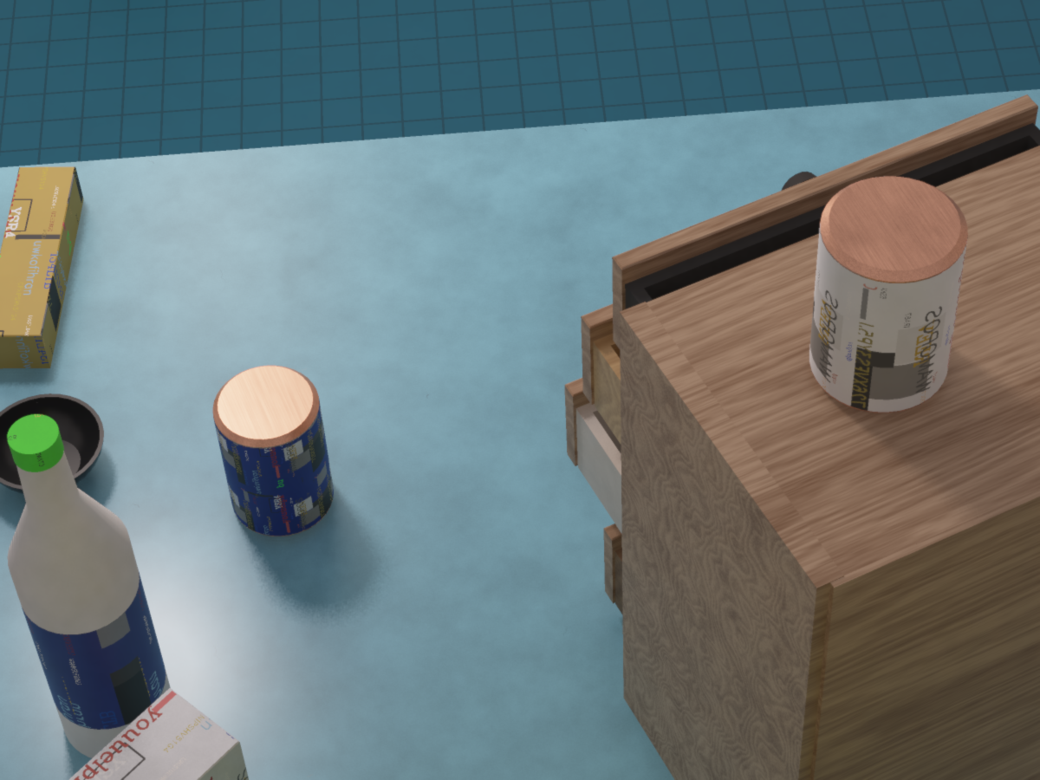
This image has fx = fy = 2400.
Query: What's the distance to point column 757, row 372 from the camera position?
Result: Around 129 centimetres
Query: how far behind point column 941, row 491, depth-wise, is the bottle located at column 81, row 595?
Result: Around 23 centimetres
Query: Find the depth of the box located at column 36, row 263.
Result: Around 185 centimetres
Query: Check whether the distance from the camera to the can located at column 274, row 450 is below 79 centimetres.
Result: No
